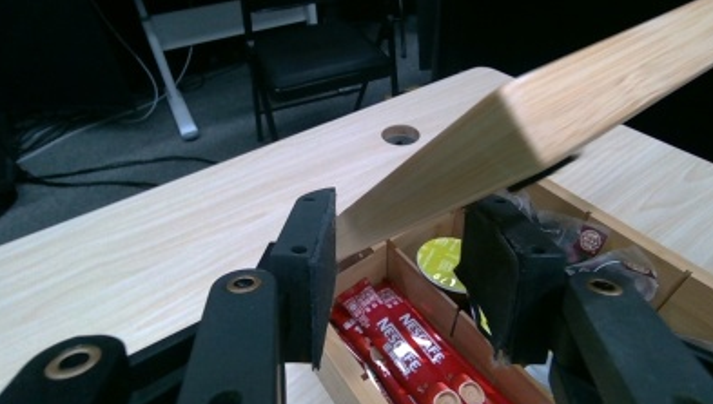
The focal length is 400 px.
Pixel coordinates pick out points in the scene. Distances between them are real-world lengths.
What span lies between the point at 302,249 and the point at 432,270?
18.7 cm

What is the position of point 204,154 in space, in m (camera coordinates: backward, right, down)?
(-1.593, -0.608, -0.189)

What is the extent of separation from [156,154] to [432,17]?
4.085 feet

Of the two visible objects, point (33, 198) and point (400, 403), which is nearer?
point (400, 403)

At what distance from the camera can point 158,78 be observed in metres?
1.902

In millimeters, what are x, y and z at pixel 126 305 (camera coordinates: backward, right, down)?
(-336, -194, 87)

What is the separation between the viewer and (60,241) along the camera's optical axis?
39.5 centimetres

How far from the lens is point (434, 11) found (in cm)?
155.3

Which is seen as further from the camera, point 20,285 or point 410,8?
point 410,8

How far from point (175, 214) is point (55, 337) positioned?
0.147 m

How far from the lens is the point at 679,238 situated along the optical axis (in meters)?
0.362

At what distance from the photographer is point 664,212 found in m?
0.387

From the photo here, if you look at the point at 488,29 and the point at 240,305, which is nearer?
the point at 240,305

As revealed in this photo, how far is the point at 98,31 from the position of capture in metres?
1.407

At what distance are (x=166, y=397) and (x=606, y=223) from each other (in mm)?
305

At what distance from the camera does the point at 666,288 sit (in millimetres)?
259

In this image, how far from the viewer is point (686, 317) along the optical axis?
0.844 ft

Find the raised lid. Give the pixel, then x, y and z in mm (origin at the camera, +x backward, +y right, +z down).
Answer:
(566, 113), at (-56, 31, -13)
